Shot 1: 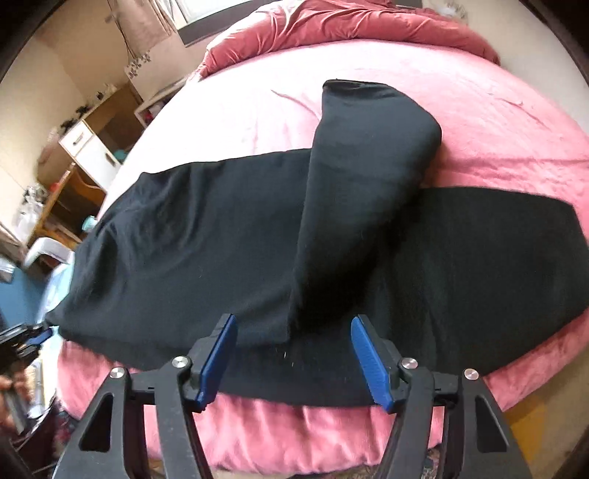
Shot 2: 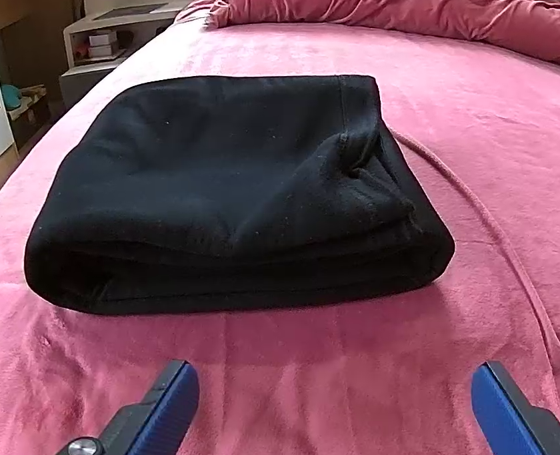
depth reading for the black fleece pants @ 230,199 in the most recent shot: 260 millimetres
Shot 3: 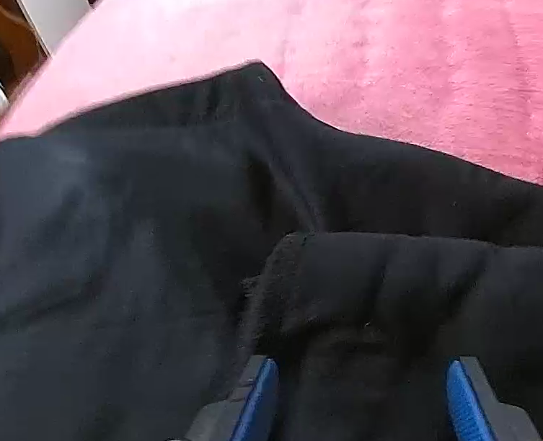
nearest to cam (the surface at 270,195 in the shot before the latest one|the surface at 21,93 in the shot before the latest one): the surface at 270,195 in the shot before the latest one
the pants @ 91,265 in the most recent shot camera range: 194 millimetres
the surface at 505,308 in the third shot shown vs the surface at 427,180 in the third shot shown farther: the surface at 427,180 in the third shot shown
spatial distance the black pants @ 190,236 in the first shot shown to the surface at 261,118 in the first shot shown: 225 millimetres
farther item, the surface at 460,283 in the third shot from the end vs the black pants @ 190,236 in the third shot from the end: the black pants @ 190,236 in the third shot from the end
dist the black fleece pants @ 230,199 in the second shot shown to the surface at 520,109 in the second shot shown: 531 millimetres
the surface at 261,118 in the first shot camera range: 300 millimetres
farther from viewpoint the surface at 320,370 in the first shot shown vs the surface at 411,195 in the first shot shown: the surface at 411,195 in the first shot shown
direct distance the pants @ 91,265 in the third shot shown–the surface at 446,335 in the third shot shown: 154 millimetres
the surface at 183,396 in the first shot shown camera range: 54 millimetres
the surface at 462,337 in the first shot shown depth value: 109 millimetres
